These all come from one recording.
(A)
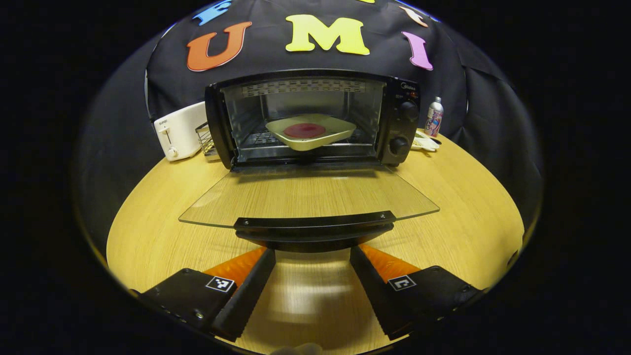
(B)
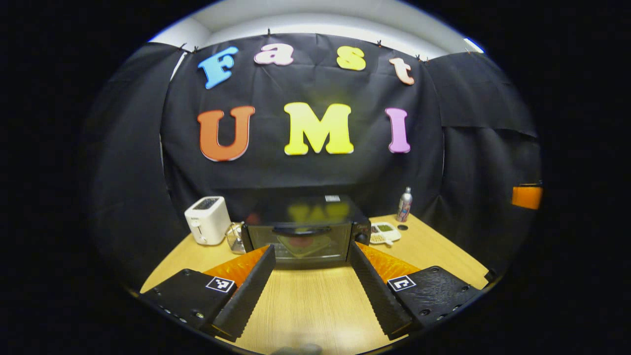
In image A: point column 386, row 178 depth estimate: 249mm.
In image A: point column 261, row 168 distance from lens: 248mm.
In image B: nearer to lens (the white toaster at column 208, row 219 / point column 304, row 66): The white toaster at column 208, row 219.
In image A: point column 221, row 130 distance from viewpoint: 203mm.
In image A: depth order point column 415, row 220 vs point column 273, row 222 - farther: Point column 415, row 220.
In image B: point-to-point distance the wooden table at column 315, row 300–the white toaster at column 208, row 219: 428mm.
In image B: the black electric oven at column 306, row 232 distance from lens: 324mm.
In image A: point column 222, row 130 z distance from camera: 205mm.
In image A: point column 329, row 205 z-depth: 208mm.
